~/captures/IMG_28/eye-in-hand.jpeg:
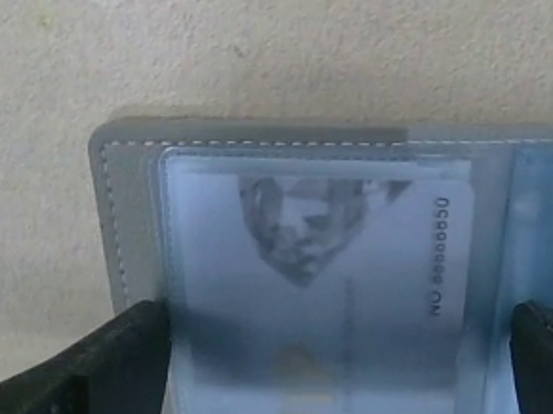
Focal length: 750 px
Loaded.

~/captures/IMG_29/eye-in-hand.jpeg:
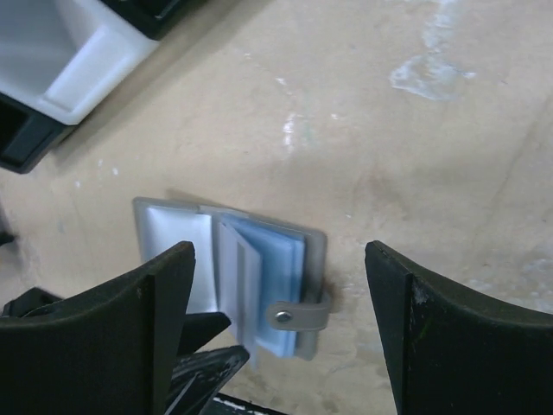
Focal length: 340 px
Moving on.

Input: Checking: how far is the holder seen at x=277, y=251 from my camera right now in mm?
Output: Roughly 222 millimeters.
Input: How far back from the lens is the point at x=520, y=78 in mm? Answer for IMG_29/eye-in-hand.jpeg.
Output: Estimated at 143 millimeters.
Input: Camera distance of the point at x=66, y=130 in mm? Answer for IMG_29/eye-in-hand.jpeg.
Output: Depth: 284 millimeters.
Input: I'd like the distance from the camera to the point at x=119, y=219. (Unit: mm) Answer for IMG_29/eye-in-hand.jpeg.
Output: I'd estimate 330 millimeters.
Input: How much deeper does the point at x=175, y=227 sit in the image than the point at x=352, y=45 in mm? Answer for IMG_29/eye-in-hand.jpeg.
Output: Depth difference is 93 millimeters.
